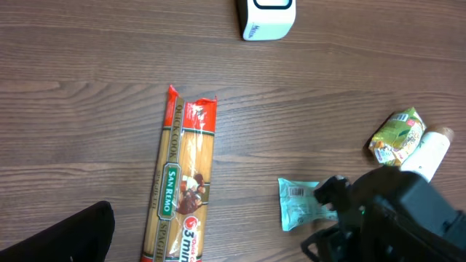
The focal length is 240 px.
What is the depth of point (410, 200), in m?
0.199
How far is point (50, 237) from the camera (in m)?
0.064
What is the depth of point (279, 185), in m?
0.416
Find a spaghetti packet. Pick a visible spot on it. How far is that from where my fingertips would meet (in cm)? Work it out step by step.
Where the fingertips would meet: at (231, 215), depth ≈ 9.5 cm
Spaghetti packet: at (175, 228), depth ≈ 32.7 cm
Ahead = object depth − fingertip depth = 32.7 − 9.5 = 23.2 cm
Right of the fingertips ≈ -8.0 cm
Down from the fingertips ≈ 10.0 cm
Total distance = √(ahead² + right² + down²) = √(23.2² + (-8.0)² + 10.0²) = 26.5 cm
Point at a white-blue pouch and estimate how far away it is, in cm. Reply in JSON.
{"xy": [303, 210], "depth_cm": 41.8}
